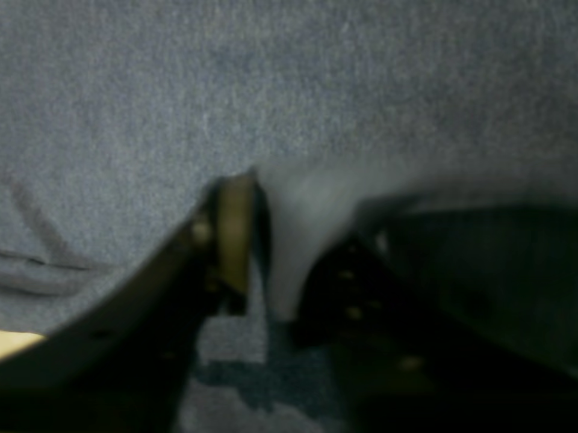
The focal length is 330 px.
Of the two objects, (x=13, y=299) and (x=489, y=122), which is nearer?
(x=489, y=122)

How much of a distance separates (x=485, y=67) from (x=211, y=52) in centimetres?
11.8

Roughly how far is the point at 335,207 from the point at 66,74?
0.641 feet

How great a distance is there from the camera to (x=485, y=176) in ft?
0.384

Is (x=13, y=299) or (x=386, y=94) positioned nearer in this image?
(x=386, y=94)

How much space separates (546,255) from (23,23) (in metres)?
0.322

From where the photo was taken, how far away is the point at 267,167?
0.148 meters

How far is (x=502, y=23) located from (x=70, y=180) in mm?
238

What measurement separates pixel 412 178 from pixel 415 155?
1.1cm

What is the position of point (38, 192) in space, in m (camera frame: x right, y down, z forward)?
(-0.175, -0.017, 0.224)

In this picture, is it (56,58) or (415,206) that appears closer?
(415,206)

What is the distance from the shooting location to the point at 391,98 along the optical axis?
0.128 m

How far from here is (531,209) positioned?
0.369ft

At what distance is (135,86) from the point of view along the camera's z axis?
0.180 meters

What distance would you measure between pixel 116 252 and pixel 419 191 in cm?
17.2

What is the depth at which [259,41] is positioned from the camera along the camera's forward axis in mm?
148

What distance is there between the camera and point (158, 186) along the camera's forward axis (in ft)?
0.586

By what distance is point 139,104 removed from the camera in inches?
7.10

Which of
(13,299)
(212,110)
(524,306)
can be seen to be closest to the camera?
(524,306)

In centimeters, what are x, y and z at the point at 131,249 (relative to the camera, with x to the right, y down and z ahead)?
(-9.2, 1.9, 19.0)

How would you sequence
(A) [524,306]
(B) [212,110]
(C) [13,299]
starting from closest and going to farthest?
1. (A) [524,306]
2. (B) [212,110]
3. (C) [13,299]

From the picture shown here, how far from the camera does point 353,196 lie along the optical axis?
0.124 meters

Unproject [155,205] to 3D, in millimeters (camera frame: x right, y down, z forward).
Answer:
(-74, -6, 181)
